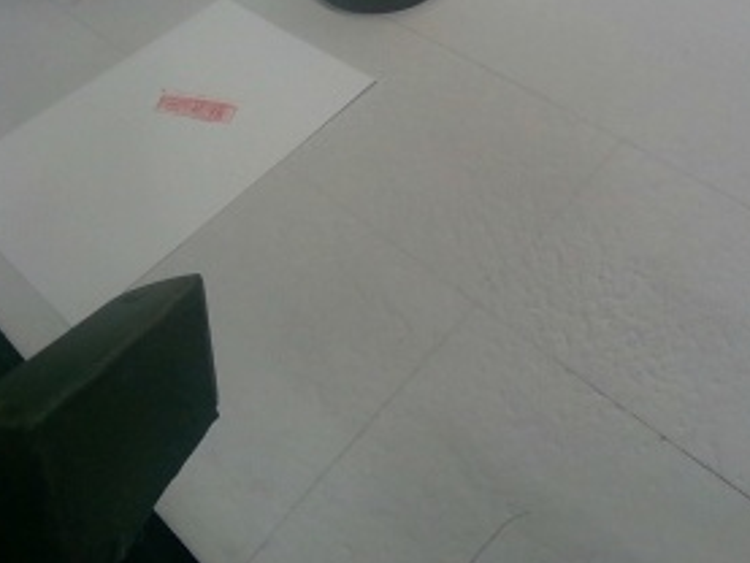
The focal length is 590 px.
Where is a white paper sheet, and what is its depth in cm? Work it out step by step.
Pixel: (87, 193)
Edges: (6, 255), (280, 29)
Apparent size = √((280 - 6)² + (255 - 29)²) = 355 px
True size ≈ 14.6 cm
Depth = focal length · true size / apparent size = 590 · 14.6 / 355 = 24.3 cm
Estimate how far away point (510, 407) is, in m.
0.177
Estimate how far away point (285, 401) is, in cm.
18.0
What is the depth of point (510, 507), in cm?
16.2
